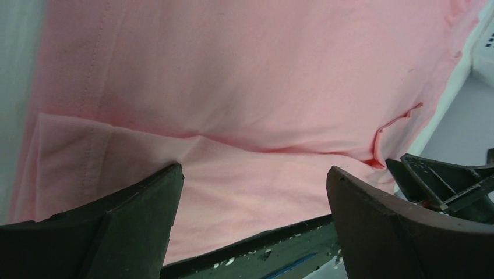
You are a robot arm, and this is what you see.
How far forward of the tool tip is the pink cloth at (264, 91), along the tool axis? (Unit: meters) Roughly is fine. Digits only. 0.05
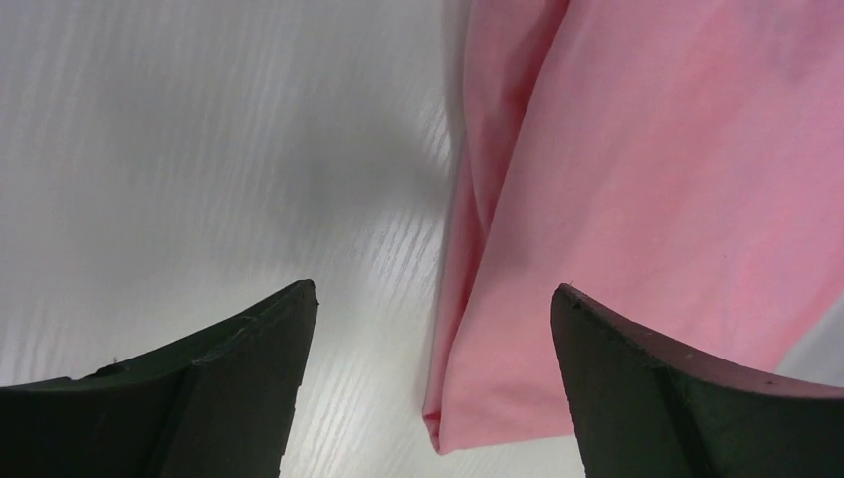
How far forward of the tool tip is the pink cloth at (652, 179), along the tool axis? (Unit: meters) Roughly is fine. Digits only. 0.06
